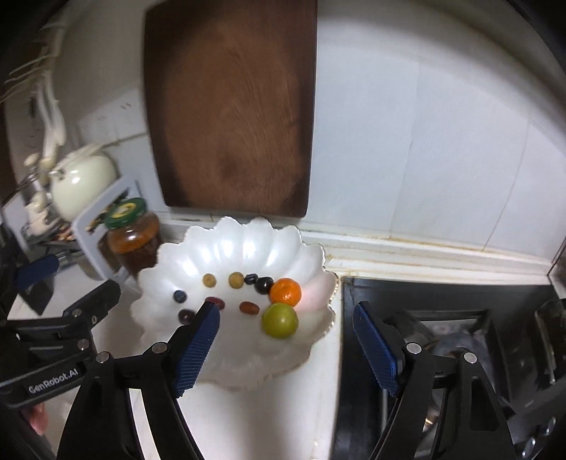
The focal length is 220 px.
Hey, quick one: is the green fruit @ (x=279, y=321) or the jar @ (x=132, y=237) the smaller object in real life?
the green fruit
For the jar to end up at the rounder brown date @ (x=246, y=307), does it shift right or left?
right
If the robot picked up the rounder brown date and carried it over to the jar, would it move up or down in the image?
up
